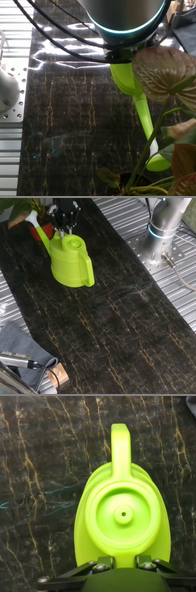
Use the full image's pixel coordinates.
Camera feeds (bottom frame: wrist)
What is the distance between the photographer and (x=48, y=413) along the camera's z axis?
1.543 feet

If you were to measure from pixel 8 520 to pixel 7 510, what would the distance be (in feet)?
0.06

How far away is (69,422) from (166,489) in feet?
0.76

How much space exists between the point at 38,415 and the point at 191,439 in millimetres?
300

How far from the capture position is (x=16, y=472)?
47.7cm

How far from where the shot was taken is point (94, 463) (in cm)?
48.0

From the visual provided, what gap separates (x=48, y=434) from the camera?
0.47 metres

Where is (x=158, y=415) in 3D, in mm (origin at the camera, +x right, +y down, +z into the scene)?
(119, -156, 476)

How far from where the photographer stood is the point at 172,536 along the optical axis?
0.50 metres

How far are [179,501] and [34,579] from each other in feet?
1.06

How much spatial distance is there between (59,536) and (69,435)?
19.3 cm

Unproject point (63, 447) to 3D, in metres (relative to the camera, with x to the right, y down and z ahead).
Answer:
(-0.063, -0.087, 0.476)

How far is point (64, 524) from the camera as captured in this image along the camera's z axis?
0.49 metres

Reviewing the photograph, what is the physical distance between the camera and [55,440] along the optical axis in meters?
0.47

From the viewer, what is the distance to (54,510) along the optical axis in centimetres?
48.5

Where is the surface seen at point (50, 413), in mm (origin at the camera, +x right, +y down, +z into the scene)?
(-87, -149, 470)

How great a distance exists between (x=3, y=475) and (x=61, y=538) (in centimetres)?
15.9

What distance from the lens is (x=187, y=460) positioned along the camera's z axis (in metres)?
0.48
